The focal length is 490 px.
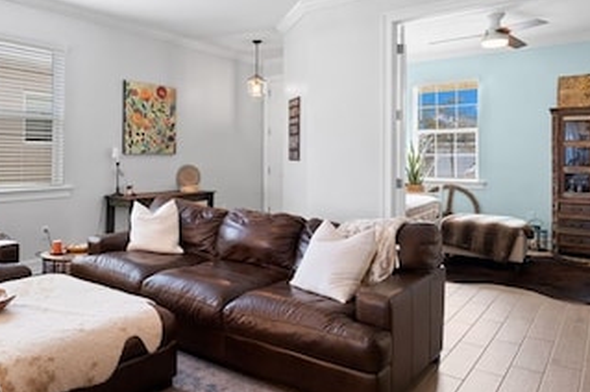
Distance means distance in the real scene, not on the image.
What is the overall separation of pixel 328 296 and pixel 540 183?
18.0 feet

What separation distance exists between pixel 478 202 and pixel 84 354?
22.0ft

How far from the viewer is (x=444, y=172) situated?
809 cm

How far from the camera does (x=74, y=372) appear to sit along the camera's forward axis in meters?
2.02

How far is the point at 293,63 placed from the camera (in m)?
5.59

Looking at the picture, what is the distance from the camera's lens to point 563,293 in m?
5.09

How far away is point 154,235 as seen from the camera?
12.2 ft

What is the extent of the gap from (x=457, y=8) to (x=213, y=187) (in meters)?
3.87

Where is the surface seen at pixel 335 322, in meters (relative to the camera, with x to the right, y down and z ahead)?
(0.16, 0.62, 2.59)

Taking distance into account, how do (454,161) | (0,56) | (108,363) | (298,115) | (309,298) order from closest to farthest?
(108,363) < (309,298) < (0,56) < (298,115) < (454,161)

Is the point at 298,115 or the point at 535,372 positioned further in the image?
the point at 298,115

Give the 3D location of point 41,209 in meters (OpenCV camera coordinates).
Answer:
(-2.59, 0.15, 4.54)

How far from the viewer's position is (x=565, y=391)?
3094 mm

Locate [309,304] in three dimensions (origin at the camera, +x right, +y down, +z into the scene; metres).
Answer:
(0.04, 0.57, 2.74)

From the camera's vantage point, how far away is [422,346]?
119 inches

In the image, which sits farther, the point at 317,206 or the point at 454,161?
the point at 454,161

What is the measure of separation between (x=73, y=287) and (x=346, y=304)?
1.54 m

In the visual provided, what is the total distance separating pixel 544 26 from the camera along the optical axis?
6526 mm

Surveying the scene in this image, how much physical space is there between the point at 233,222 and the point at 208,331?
3.27ft

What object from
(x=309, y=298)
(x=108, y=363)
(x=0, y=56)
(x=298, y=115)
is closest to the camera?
(x=108, y=363)

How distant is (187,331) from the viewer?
298 centimetres

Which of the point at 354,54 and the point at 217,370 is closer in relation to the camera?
the point at 217,370

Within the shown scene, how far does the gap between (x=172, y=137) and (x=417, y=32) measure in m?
3.27
